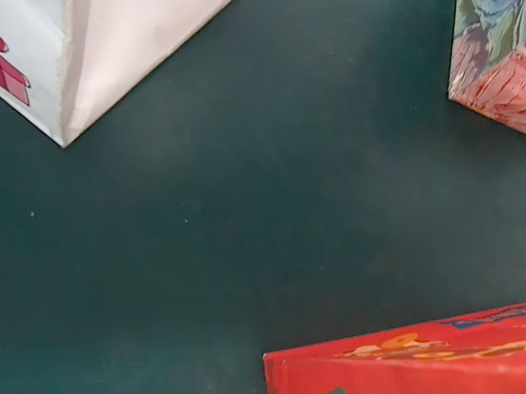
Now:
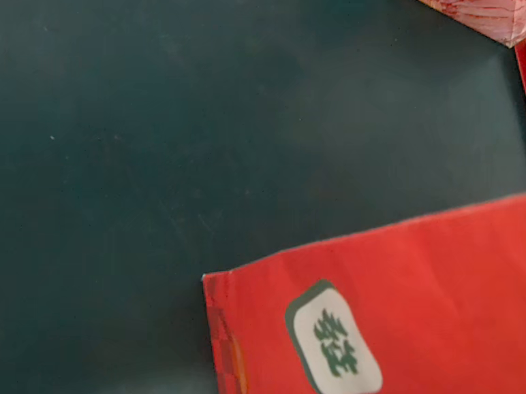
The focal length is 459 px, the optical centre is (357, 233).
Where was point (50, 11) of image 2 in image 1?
[194, 129]
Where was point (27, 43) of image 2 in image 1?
[176, 152]
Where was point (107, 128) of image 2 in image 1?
[223, 214]
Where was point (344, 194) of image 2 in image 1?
[399, 273]
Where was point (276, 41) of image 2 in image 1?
[353, 147]
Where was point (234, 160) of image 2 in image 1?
[312, 241]
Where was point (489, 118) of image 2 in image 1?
out of view
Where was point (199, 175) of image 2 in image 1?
[286, 252]
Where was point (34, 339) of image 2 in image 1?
[159, 370]
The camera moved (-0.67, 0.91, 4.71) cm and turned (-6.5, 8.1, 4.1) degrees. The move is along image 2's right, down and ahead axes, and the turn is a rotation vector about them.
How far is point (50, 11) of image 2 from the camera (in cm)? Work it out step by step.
In image 1: (194, 129)
Lens distortion: small, but non-square pixels can throw off triangulation
Depth ≈ 17.7 cm
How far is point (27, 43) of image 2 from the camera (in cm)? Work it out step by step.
In image 1: (176, 152)
Lens distortion: small, but non-square pixels can throw off triangulation
Depth ≈ 17.1 cm
